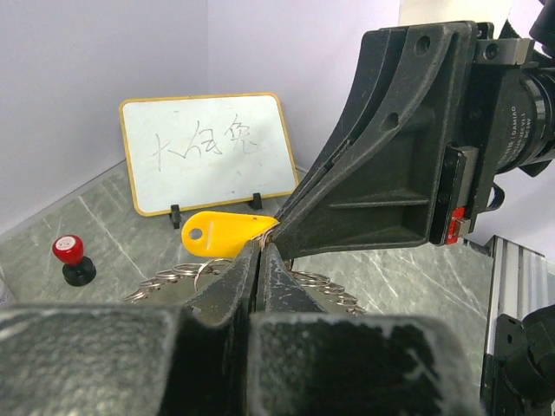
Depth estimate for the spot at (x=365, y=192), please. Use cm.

16.5

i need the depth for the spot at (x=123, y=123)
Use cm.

58.1

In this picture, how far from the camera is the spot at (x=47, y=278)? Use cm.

48.9

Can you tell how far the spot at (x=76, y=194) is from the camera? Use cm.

62.8

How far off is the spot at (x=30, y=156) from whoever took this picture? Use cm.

53.6

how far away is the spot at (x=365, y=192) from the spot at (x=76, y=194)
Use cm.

62.2

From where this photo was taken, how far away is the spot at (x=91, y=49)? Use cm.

54.1

